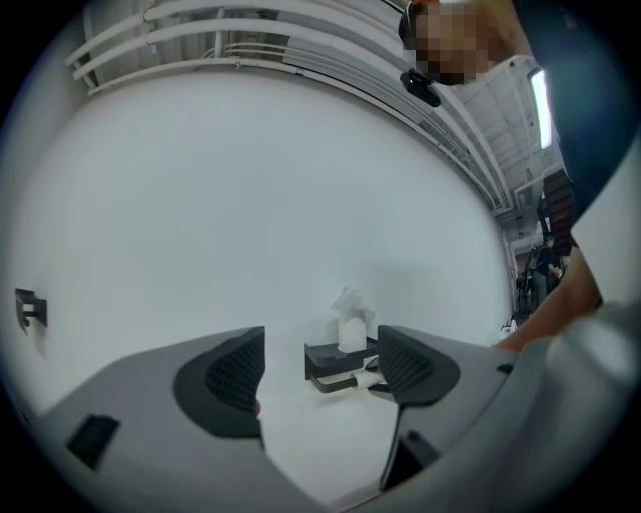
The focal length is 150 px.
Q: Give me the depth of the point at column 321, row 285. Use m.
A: Roughly 0.379 metres.
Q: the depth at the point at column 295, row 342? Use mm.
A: Roughly 322 millimetres.
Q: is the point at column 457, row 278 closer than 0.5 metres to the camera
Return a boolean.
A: False
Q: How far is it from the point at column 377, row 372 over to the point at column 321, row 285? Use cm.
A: Roughly 25.0 centimetres.
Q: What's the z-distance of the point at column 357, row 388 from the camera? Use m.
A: Roughly 0.261 metres.
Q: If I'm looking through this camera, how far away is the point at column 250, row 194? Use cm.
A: Roughly 36.7 centimetres.
